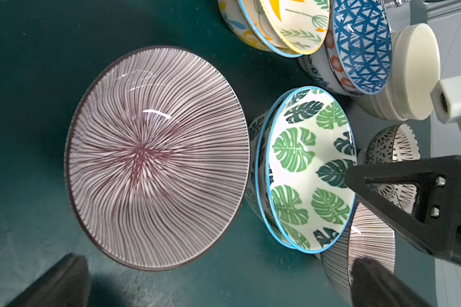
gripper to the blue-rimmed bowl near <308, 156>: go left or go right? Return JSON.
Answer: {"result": "right"}
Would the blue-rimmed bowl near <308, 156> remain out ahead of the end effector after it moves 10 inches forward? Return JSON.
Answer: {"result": false}
